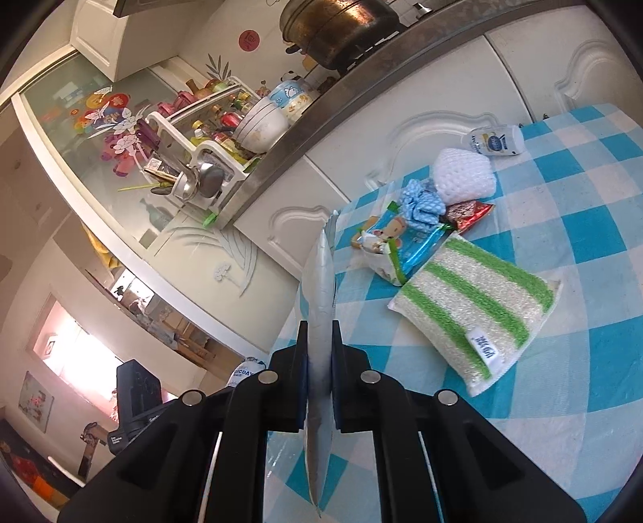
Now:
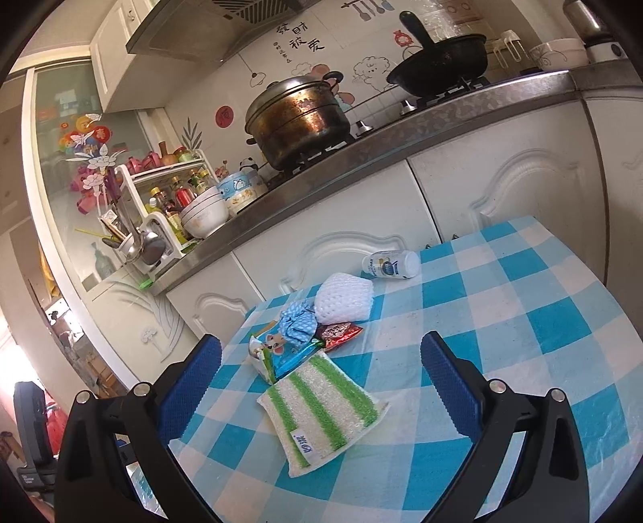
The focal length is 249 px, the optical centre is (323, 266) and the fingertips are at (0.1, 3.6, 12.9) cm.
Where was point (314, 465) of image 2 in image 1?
[495, 373]
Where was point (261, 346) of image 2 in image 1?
[382, 239]
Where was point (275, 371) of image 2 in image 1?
[401, 267]
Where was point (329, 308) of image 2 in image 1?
[453, 184]
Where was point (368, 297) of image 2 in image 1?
[490, 170]
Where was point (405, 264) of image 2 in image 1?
[513, 137]
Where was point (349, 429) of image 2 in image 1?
[530, 317]
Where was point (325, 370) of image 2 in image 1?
[472, 253]
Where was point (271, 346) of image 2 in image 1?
[387, 239]
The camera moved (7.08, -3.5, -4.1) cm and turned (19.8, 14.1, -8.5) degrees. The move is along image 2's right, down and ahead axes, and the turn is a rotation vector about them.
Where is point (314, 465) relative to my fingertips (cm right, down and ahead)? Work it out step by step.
Same point in image 1: (495, 373)
Lens distortion: too large to triangulate
Depth by eye ≈ 14.3 cm
Right of the camera ≈ -0.7 cm
Down from the camera ≈ 15.1 cm
From the fingertips = (right, down, depth) - fingertips = (-0.7, 15.1, 14.3) - (0.1, 3.6, 12.9) = (-0.8, 11.5, 1.4) cm
Is that point where the fingertips would close? no
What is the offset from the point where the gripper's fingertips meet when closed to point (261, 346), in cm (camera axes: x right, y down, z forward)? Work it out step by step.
Same point in image 1: (382, 239)
Lens distortion: too large to triangulate
Depth by eye ≈ 29.1 cm
Right of the camera ≈ -7.7 cm
Down from the camera ≈ 10.0 cm
From the fingertips = (right, down, depth) - fingertips = (-7.7, 10.0, 29.1) - (0.1, 3.6, 12.9) = (-7.8, 6.4, 16.2) cm
Is that point where the fingertips would close? no
